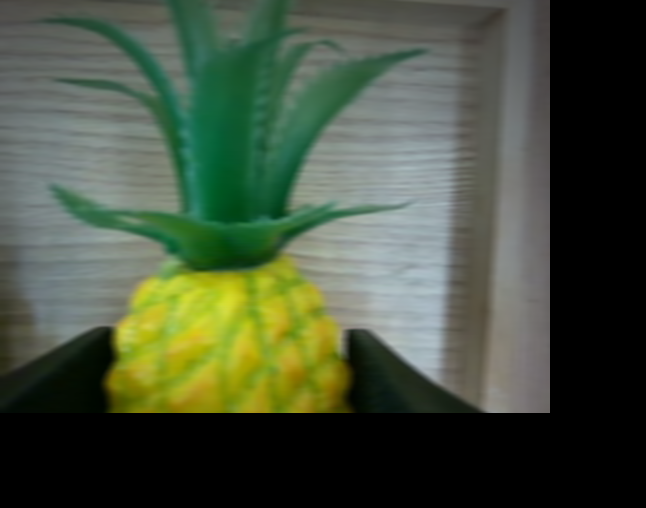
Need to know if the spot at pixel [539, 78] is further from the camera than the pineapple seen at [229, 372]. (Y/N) Y
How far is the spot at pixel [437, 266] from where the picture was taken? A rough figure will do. ~6 in
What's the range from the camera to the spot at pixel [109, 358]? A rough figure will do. ~4 in
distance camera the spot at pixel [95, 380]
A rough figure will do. ~4 in
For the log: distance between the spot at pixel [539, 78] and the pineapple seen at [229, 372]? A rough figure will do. ~5 in
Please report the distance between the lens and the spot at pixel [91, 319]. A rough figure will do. ~5 in
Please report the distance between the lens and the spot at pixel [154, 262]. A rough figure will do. ~5 in
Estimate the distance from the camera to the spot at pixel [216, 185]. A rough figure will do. ~4 in
